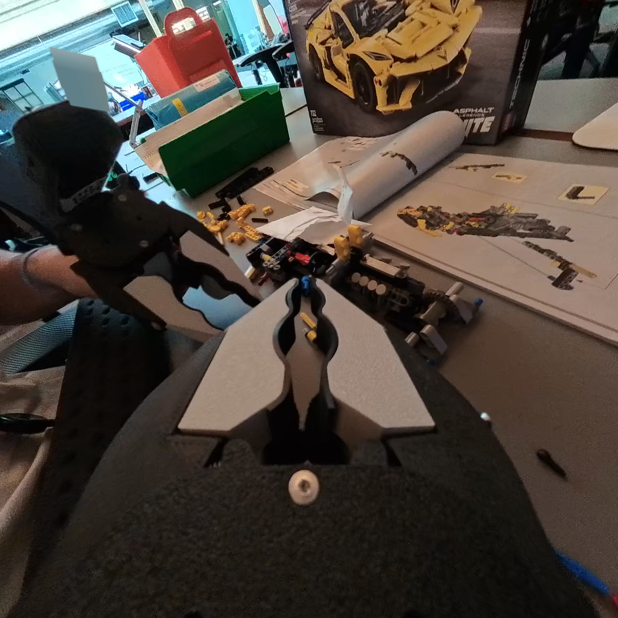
(1) Does the spot at pixel x=468, y=486 lie farther from the camera than the spot at pixel x=236, y=238? Write 1 for yes and 0 for no.
Solution: 0
(2) Now find how far the spot at pixel x=236, y=238 is from the spot at pixel x=581, y=562. I need it in centimeters. Round it. Say it as you would aloud.
Solution: thirty-nine centimetres
(3) Please report the distance between the lens and the spot at pixel x=114, y=14. I need it in centimeters. Round it. Say it as you would aloud.
Solution: four hundred fourteen centimetres
(4) the depth at the spot at pixel x=581, y=562 in centimeters? Round it. Say it as you would aloud.
Solution: eleven centimetres
(5) am i right that the spot at pixel x=279, y=310 is further from camera than the spot at pixel x=114, y=28
Write 1 for yes and 0 for no.
Solution: 0
(6) Would you say the spot at pixel x=509, y=168 sits under 20 centimetres away from the camera? Write 1 for yes and 0 for no.
Solution: 0
